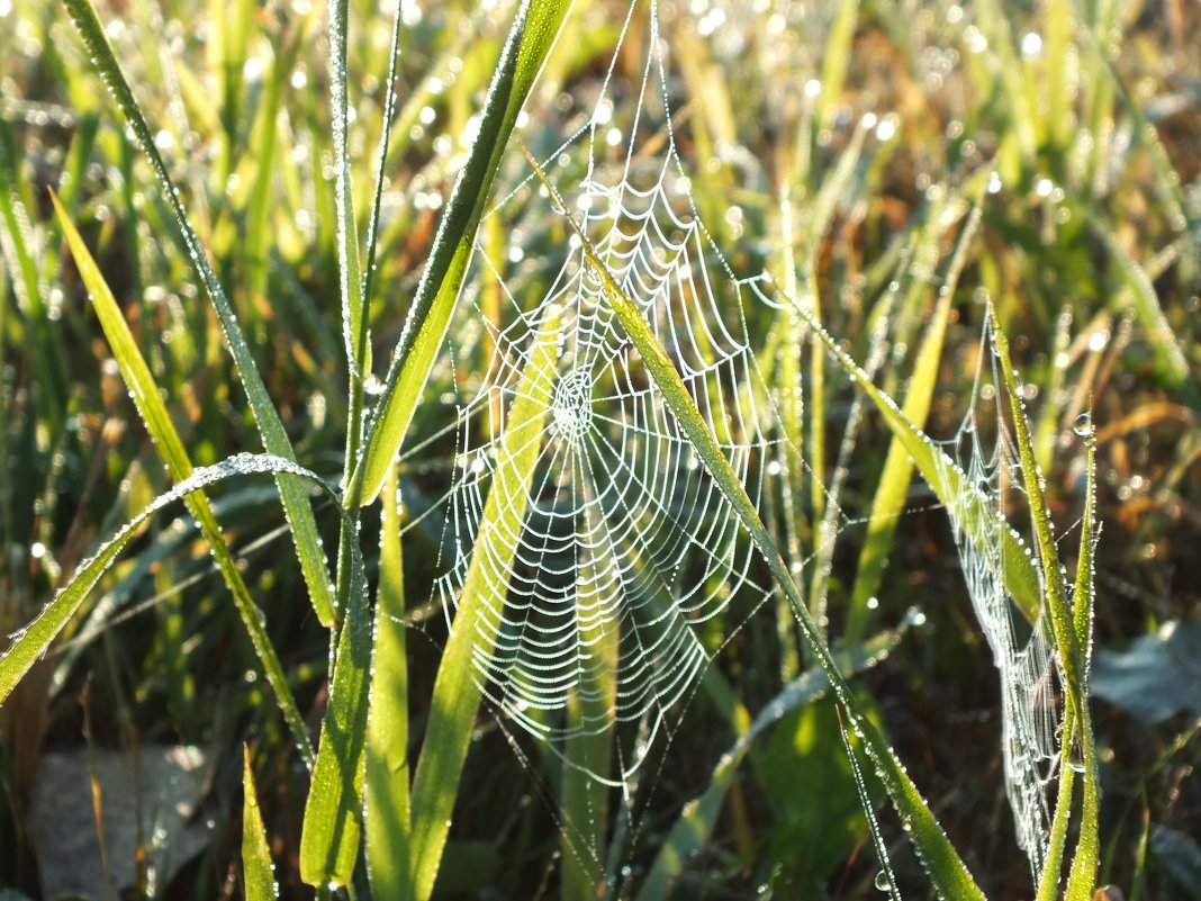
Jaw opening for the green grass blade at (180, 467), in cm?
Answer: 0.5 cm.
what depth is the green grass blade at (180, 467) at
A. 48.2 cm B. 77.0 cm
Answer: A. 48.2 cm
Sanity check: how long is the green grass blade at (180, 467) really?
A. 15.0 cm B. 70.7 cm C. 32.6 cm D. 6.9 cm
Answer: A. 15.0 cm
